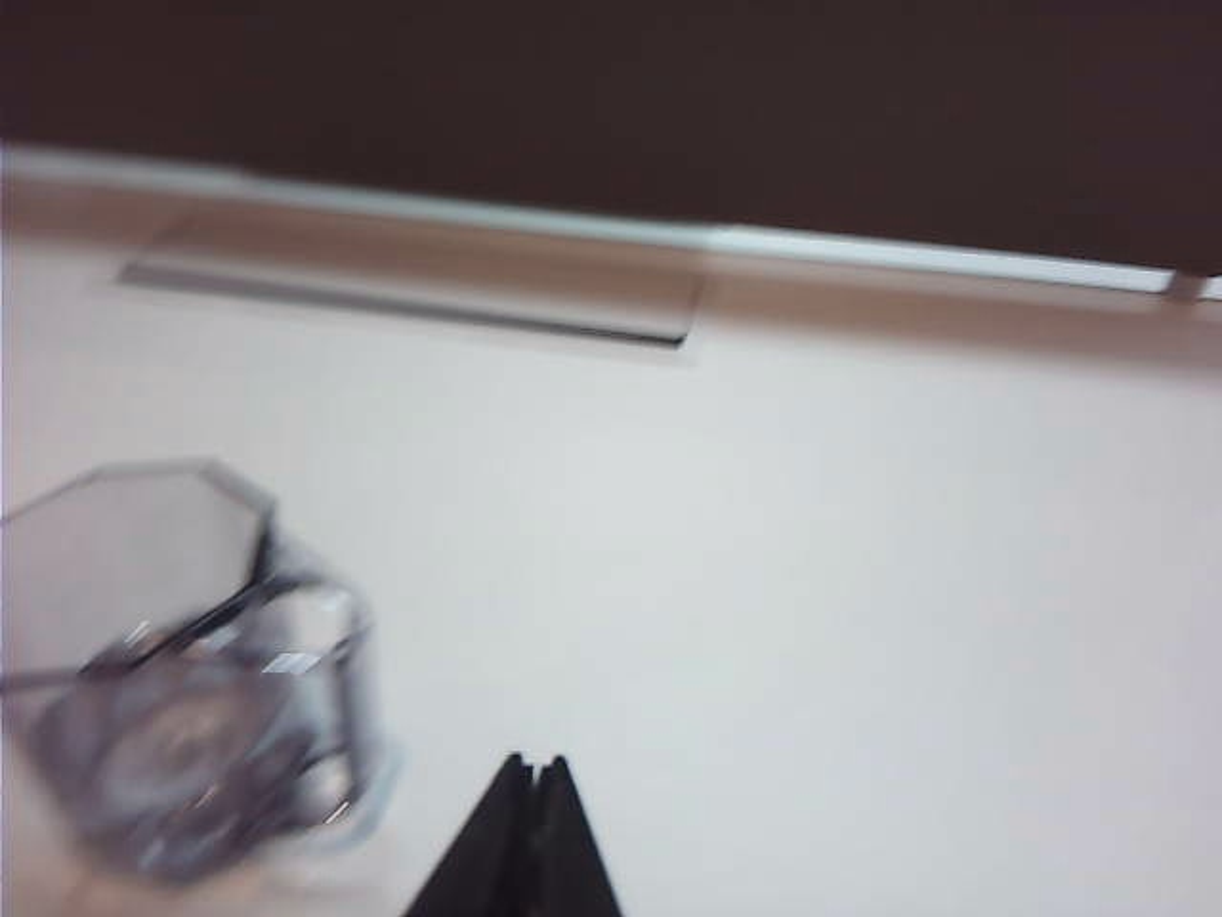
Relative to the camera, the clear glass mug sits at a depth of 21.8 cm.
